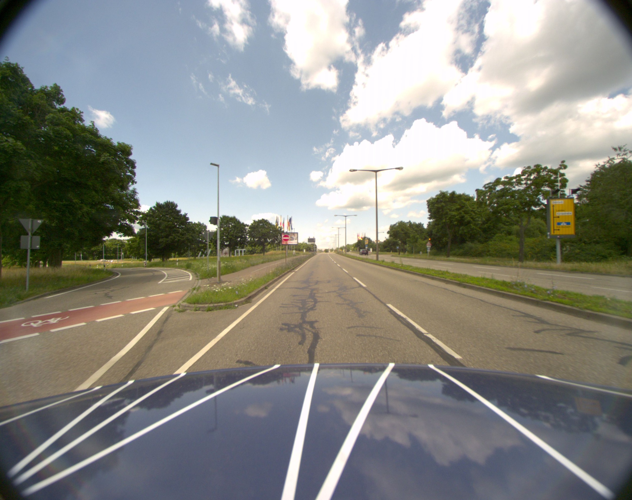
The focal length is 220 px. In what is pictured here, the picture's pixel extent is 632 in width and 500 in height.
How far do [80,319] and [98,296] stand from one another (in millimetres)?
4779

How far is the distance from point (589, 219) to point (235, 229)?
232ft

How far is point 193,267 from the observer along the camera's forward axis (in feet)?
75.9

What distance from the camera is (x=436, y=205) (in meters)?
33.3

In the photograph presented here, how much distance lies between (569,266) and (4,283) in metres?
36.7

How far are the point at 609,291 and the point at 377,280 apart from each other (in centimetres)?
892

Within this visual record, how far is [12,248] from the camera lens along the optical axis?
55.7 feet

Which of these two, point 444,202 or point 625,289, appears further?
point 444,202

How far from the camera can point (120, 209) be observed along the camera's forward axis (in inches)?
863

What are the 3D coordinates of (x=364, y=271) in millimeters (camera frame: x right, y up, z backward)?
(3657, -1452, -17214)

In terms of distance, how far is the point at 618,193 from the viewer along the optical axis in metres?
20.2

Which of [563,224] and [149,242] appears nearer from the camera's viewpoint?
[563,224]

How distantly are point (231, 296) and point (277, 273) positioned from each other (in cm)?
508

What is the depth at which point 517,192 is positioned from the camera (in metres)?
19.9

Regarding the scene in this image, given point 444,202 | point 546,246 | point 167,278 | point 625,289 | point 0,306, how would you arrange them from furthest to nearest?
1. point 444,202
2. point 546,246
3. point 167,278
4. point 625,289
5. point 0,306

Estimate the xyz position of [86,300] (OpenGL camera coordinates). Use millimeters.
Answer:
(-9622, -1995, -9265)

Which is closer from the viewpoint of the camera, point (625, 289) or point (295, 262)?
point (625, 289)

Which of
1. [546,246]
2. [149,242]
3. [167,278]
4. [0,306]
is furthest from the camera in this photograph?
[149,242]

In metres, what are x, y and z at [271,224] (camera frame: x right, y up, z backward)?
(-15.72, 9.57, -76.80)

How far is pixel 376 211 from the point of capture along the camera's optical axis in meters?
23.7

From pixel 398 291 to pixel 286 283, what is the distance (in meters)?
5.45

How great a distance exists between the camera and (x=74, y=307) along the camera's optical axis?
8.14 meters

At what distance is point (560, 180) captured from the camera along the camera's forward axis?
18.6 meters
